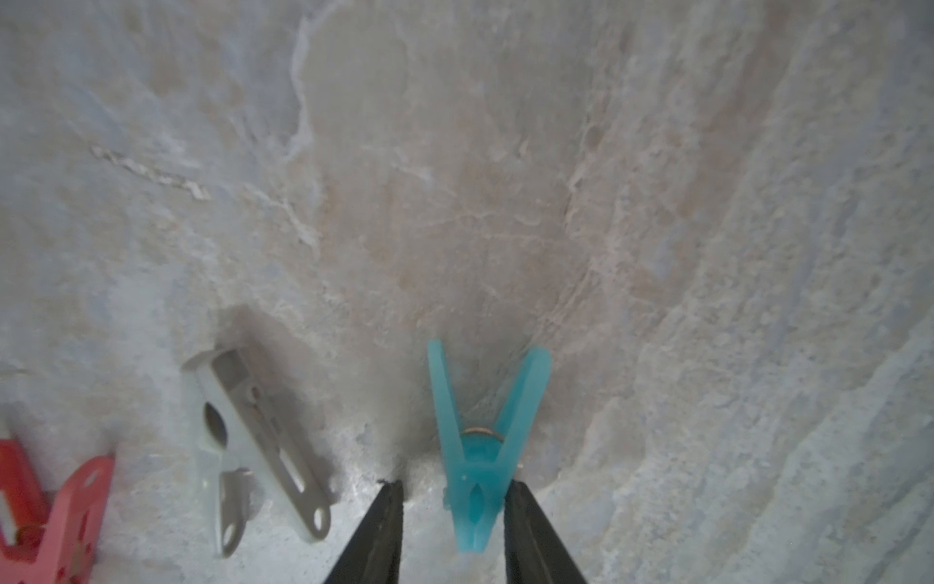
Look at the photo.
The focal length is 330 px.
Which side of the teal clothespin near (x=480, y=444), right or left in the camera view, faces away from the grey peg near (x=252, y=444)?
Right.
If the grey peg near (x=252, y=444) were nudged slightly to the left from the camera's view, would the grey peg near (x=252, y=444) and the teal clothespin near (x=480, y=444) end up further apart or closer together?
Further apart.
